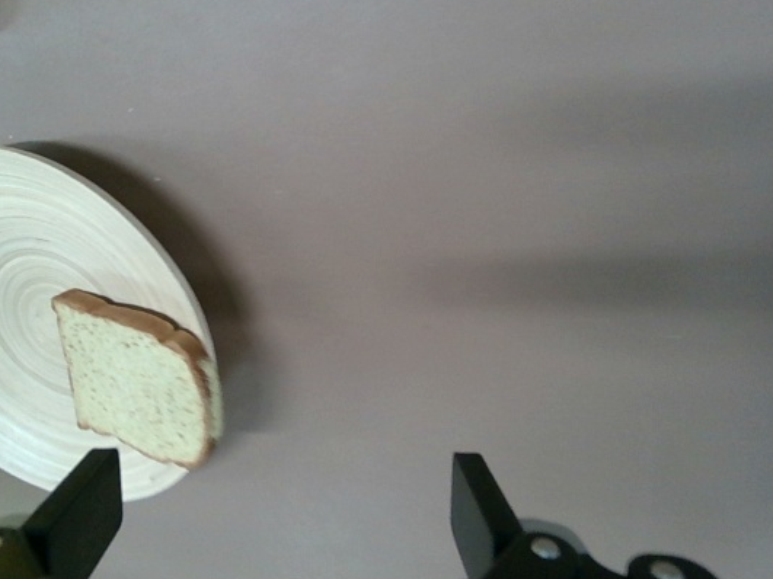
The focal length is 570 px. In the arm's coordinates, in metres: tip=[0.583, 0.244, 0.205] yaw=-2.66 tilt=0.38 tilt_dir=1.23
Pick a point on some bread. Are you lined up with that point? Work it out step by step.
Bread: pixel (144, 384)
Going straight down, the gripper lands at: (400, 238)
Gap right in the image: about -0.165 m
Gap up in the image: about -0.104 m
Image right, in the arm's axes = (cos(yaw), sin(yaw)) = (cos(-2.66), sin(-2.66)) = (-0.886, -0.463)
Image up, in the arm's axes = (-sin(yaw), cos(yaw)) = (0.463, -0.886)
Move = gap right * image right + gap up * image up = -0.165 * (-0.886, -0.463) + (-0.104) * (0.463, -0.886) = (0.098, 0.169) m
Goal = tip + move = (0.583, 0.244) + (0.098, 0.169) = (0.681, 0.413) m
Distance to move = sqrt(0.098^2 + 0.169^2) = 0.195 m
Lined up (within 0.02 m)? 0.195 >= 0.02, so no
